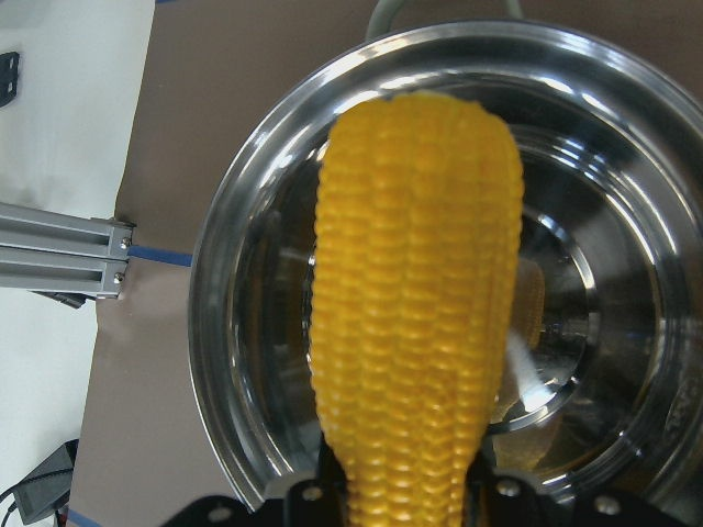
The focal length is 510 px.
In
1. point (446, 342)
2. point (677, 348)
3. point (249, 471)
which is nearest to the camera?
point (446, 342)

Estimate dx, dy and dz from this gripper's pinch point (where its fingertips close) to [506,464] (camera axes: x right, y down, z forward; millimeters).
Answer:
(66, 46, 101)

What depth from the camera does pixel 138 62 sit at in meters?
0.547

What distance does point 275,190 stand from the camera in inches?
10.22

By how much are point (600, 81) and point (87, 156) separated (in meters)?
0.551

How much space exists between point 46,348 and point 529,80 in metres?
0.588

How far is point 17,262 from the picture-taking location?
0.355 m

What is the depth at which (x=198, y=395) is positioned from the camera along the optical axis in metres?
0.245

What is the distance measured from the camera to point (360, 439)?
118 millimetres

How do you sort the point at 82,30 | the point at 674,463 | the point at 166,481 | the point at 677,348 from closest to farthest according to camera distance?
the point at 674,463 → the point at 677,348 → the point at 166,481 → the point at 82,30

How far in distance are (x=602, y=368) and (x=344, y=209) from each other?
0.632ft

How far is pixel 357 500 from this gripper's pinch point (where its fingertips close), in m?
0.042

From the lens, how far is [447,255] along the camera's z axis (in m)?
0.110

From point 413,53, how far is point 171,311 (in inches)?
11.79

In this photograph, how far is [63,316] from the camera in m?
0.571

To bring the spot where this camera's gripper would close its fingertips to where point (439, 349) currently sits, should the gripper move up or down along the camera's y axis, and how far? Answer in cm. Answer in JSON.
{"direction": "up", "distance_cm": 3.9}

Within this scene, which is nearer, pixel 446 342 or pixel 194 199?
pixel 446 342

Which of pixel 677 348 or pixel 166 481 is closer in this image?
pixel 677 348

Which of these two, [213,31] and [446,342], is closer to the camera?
[446,342]

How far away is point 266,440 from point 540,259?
171 millimetres

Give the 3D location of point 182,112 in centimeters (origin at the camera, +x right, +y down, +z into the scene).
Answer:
(-15.0, -13.0, 44.0)

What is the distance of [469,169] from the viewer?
109 millimetres

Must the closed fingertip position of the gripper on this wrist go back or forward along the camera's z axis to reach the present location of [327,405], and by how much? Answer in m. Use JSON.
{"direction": "back", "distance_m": 0.039}

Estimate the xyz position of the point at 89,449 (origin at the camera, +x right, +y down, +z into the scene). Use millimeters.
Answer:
(-235, 165, 446)

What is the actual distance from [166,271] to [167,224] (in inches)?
1.59

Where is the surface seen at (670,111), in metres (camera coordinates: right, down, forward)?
(0.111, -0.053, 0.178)

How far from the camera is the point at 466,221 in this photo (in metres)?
0.110
